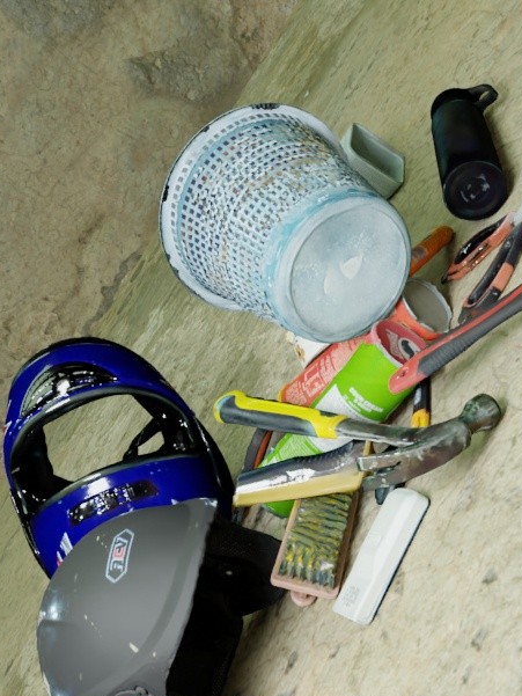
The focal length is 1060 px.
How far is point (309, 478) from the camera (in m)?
0.946
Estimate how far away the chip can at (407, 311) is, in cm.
112.5
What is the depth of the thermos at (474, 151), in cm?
119.8
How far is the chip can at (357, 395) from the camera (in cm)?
107.2
